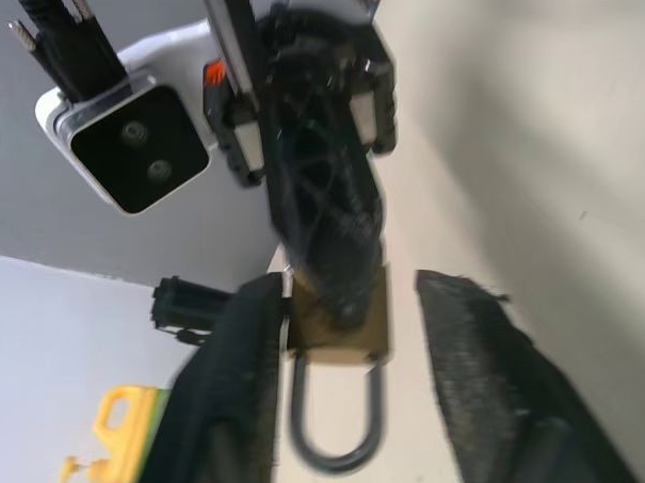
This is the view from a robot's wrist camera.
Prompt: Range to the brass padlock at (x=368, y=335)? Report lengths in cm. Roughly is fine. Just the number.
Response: 10

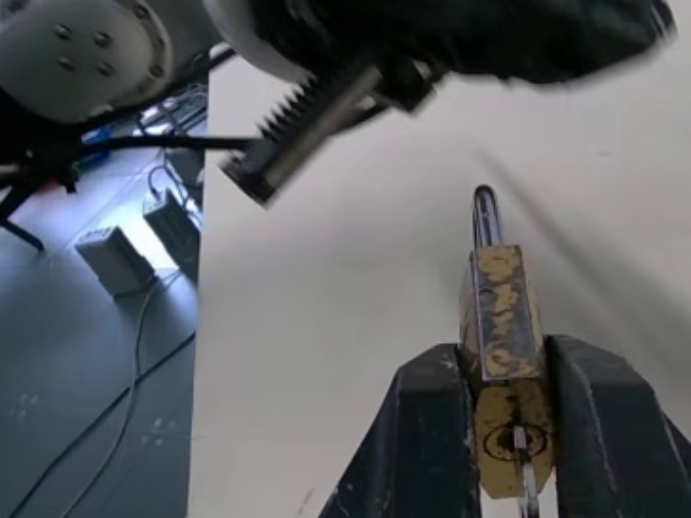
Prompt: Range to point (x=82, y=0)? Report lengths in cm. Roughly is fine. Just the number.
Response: 24

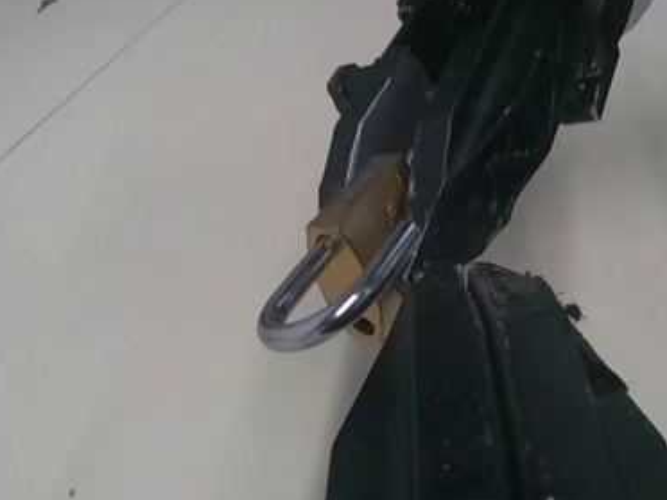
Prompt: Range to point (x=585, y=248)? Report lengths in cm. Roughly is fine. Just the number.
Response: 27

